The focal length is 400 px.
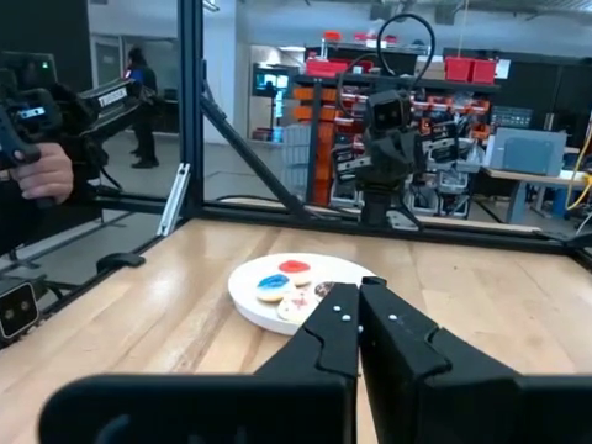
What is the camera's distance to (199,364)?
37.0 centimetres

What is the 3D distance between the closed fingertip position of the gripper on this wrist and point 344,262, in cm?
46.5

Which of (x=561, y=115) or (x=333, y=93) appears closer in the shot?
(x=333, y=93)

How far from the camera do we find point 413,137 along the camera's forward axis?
1.827ft

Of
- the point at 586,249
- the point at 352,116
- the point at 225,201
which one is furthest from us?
the point at 352,116

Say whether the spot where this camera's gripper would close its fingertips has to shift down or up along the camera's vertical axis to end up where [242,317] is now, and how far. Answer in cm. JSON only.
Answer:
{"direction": "down", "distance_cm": 8.9}

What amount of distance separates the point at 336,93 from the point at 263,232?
153.5 centimetres

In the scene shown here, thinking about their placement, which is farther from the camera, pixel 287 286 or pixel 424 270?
pixel 424 270

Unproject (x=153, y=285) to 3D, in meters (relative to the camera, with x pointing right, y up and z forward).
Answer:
(-0.181, -0.081, 0.518)

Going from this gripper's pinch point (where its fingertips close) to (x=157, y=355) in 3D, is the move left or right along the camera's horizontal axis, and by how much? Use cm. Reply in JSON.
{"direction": "left", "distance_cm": 14.6}

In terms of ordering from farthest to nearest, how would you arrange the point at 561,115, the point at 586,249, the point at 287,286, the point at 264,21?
the point at 264,21
the point at 561,115
the point at 586,249
the point at 287,286

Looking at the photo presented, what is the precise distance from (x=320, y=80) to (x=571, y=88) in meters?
2.362

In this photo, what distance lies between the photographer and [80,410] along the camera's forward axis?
0.037 m

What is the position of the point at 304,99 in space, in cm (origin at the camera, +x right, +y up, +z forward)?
(4.9, 71.4, 232.2)

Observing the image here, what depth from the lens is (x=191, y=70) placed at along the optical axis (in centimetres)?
69.8

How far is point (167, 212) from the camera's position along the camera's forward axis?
705 mm

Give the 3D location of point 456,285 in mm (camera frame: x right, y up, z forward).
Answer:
(230, -91, 557)

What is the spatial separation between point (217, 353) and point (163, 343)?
58 millimetres

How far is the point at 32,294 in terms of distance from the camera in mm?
412

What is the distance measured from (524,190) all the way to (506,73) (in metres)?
1.578

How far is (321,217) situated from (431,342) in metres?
0.690

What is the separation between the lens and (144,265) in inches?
22.55

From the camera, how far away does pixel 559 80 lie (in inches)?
123.46

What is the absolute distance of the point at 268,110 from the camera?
14.548ft

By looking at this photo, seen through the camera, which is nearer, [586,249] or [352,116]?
[586,249]

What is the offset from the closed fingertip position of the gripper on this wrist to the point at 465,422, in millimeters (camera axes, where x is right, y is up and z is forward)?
(3, -4, -64)

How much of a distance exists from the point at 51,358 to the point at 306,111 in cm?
211.7
